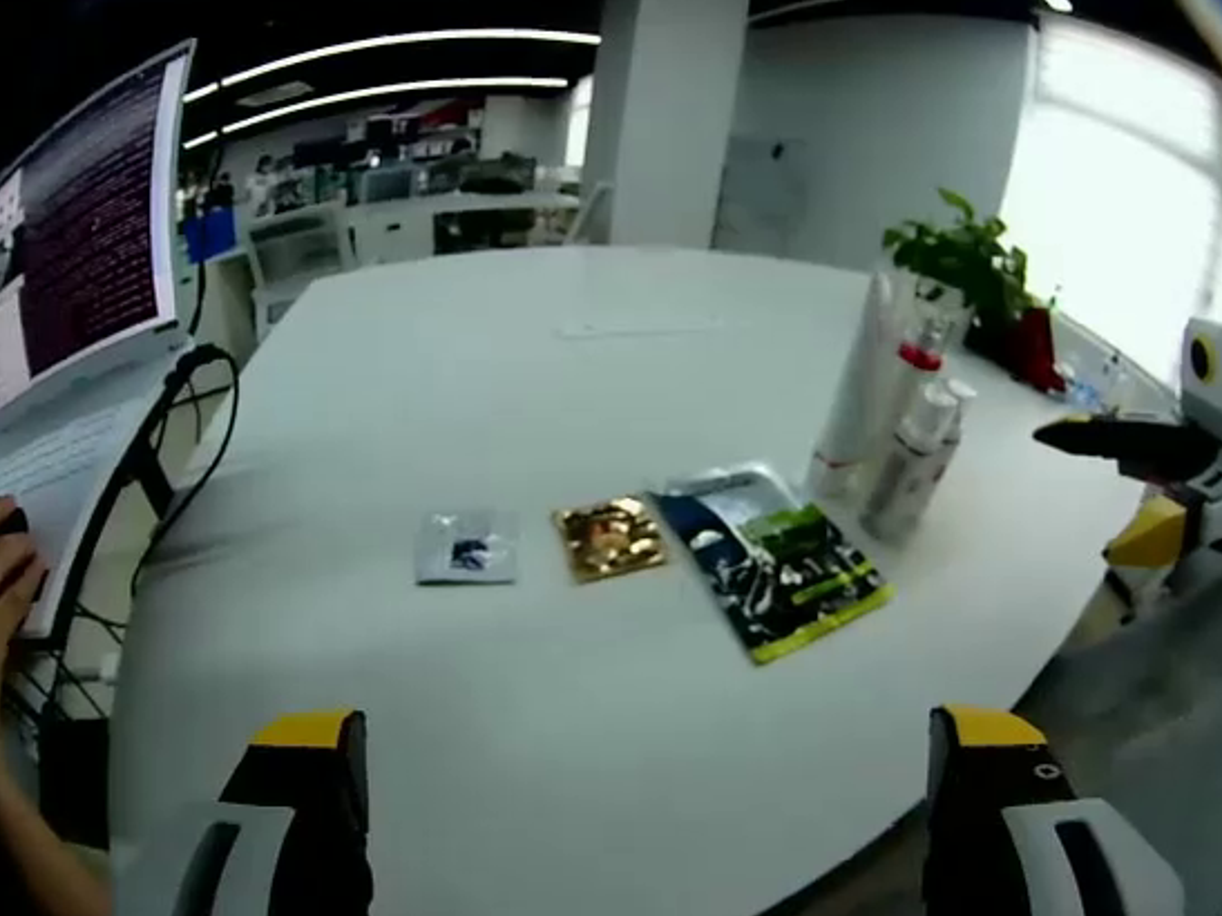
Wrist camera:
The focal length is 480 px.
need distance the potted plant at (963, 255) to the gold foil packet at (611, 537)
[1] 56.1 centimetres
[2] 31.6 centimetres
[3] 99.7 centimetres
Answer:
3
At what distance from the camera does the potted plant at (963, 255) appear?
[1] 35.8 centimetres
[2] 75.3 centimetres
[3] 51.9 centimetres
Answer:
2
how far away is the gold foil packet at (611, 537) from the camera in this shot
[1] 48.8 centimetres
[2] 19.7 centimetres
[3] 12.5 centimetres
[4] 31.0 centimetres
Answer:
4
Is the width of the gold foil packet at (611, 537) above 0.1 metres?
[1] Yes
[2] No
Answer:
2
